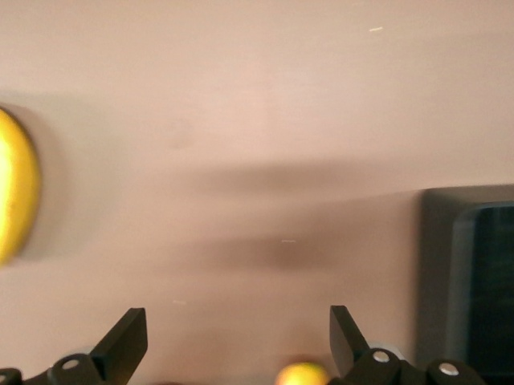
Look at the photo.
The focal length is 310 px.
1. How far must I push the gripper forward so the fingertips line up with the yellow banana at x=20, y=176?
6.6 inches
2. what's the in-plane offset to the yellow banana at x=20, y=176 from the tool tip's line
9.5 inches left / 2.7 inches up
